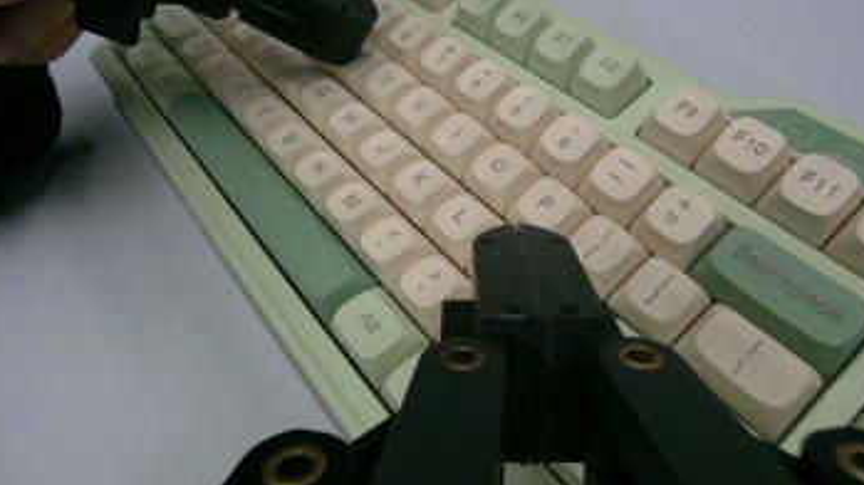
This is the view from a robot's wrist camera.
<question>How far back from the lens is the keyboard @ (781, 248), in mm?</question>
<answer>Approximately 124 millimeters.</answer>
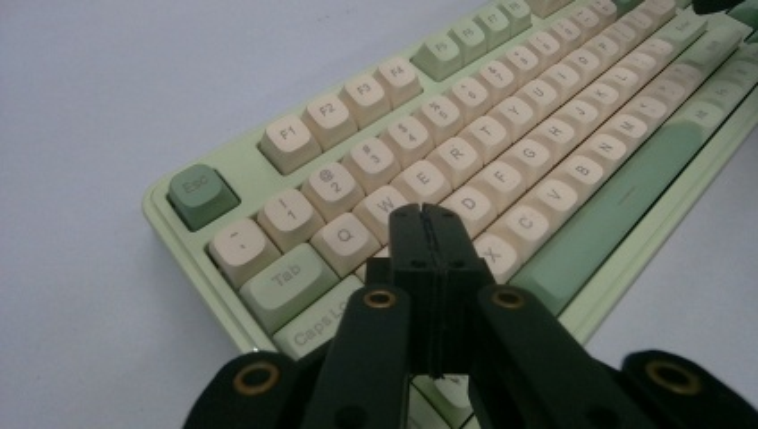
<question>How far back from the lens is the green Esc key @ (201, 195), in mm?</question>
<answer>Approximately 131 millimeters.</answer>
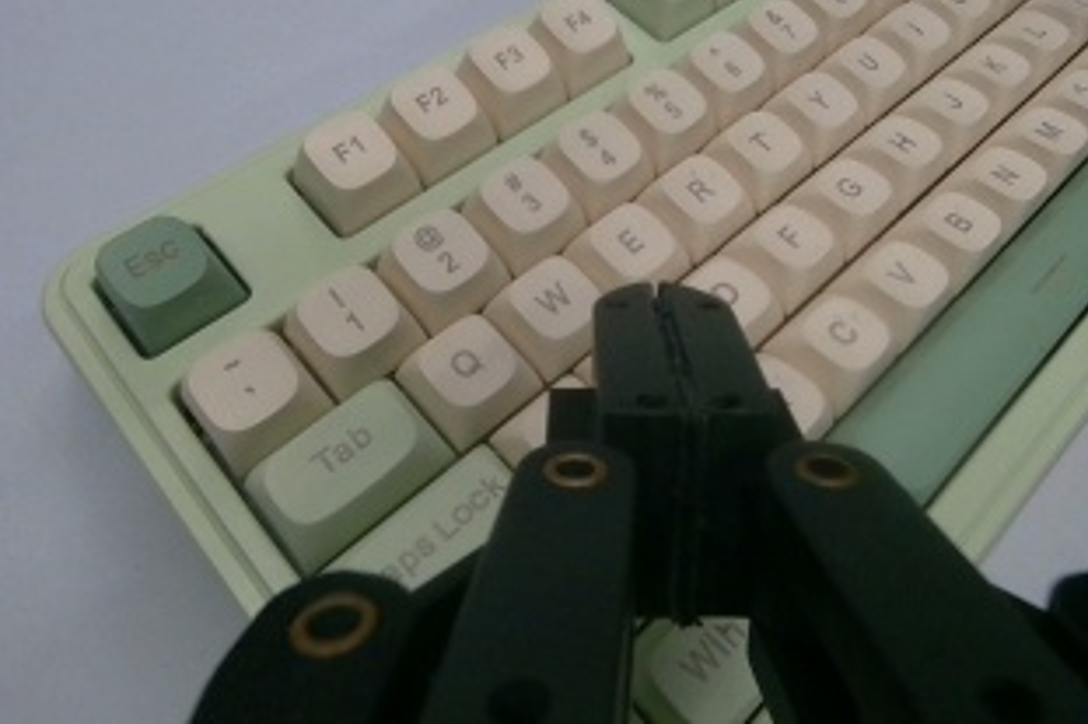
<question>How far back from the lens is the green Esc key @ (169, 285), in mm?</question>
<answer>Approximately 122 millimeters.</answer>
